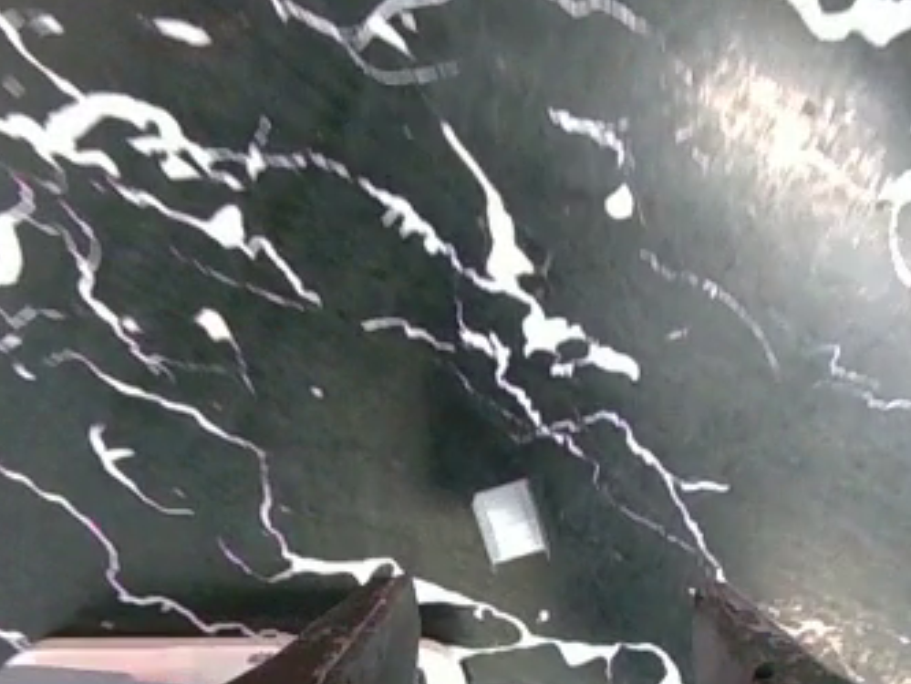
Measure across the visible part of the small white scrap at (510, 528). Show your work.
Physical size ≈ 1.7 cm
Opposite edges: (498, 485), (519, 556)
Apparent size = sqrt((519 - 498)^2 + (556 - 485)^2) = 74 px
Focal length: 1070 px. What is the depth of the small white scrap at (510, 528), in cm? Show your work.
Depth = focal length * physical size / apparent size = 1070 * 1.7 / 74 = 24.6 cm
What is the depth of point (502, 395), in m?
0.231
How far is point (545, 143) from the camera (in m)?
0.219
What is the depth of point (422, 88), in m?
0.217
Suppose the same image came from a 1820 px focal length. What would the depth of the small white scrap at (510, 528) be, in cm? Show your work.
Depth = focal length * physical size / apparent size = 1820 * 1.7 / 74 = 41.8 cm
